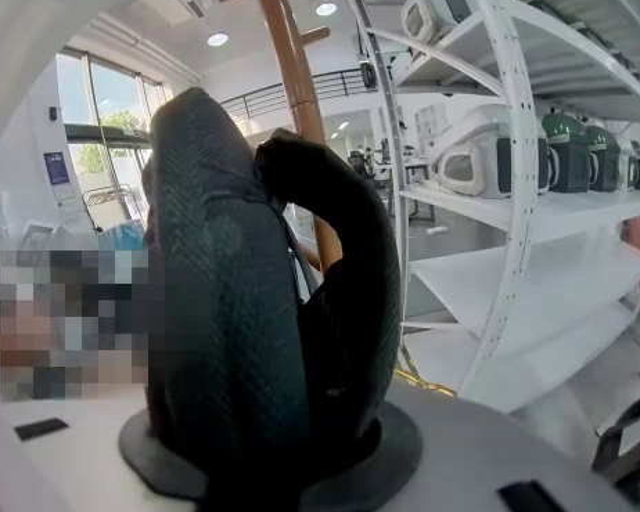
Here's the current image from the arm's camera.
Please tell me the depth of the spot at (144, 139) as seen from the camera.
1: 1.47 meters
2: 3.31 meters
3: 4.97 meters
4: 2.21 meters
2
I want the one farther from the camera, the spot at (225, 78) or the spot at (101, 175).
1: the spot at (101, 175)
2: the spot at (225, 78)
2
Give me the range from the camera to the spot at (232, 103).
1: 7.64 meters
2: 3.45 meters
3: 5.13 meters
3
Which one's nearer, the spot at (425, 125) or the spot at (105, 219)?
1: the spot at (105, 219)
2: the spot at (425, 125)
1
